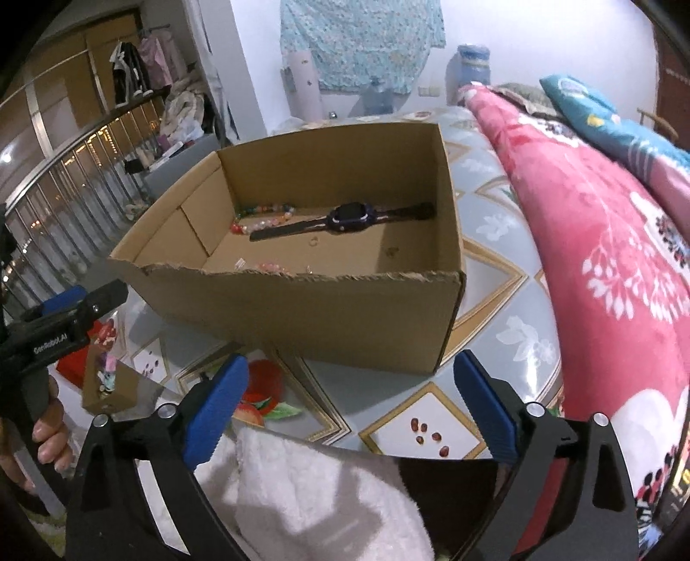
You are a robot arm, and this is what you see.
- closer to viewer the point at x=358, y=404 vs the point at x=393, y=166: The point at x=358, y=404
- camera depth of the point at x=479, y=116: 55 centimeters
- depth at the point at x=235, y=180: 34 centimeters
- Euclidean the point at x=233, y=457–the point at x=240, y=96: 216 centimeters
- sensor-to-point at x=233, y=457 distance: 17 centimeters
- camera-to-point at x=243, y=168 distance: 32 centimeters
